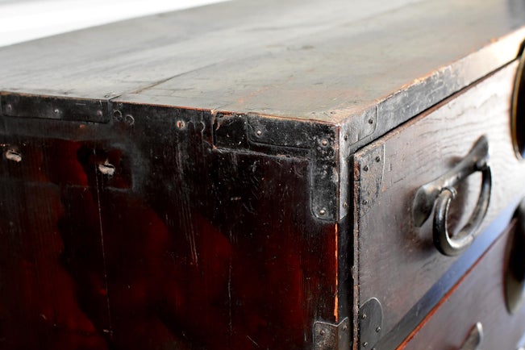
how far away is the drawer seen at column 435, row 154 from the iron drawer pull ring seen at column 447, row 193
In mm, please. Leave out the unit.
Answer:
50
